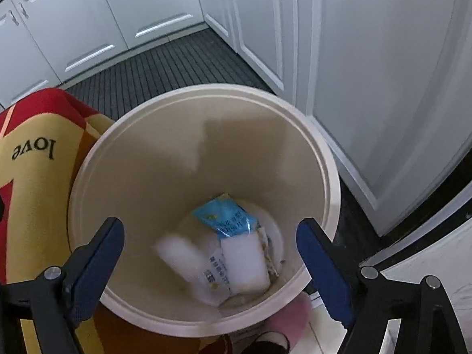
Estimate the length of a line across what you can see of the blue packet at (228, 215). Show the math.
Physical size ~ 5.9 cm
Edges: (215, 230), (238, 205)
Size in pixels = sqrt((238 - 215)**2 + (230 - 205)**2) = 34 px
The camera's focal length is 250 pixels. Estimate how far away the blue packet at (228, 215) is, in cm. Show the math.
Distance from the camera = focal length * physical size / size in pixels = 250 * 5.9 / 34 = 43.4 cm
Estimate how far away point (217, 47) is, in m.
1.163
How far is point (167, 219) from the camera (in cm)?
41.4
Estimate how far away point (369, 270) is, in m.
0.068
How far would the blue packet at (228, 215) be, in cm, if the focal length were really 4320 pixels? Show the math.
Distance from the camera = focal length * physical size / size in pixels = 4320 * 5.9 / 34 = 749.6 cm
